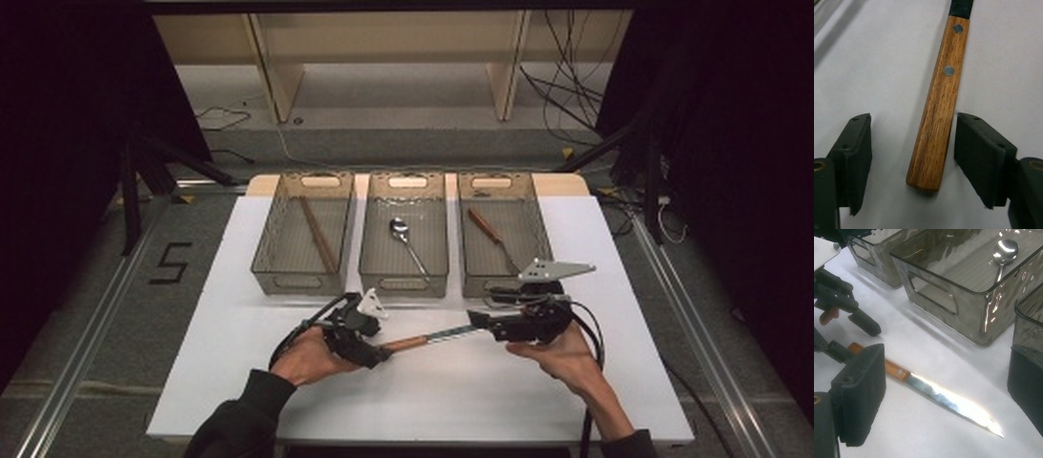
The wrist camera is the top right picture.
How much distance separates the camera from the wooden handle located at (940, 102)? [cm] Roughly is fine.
I'd estimate 11cm.
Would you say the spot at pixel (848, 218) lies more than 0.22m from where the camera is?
No
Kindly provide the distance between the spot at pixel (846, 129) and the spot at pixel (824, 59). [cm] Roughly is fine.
6cm
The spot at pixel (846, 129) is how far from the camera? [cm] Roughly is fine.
8cm.
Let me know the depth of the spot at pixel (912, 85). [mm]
Depth: 118mm.
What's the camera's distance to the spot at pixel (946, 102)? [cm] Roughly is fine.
Close to 11cm.
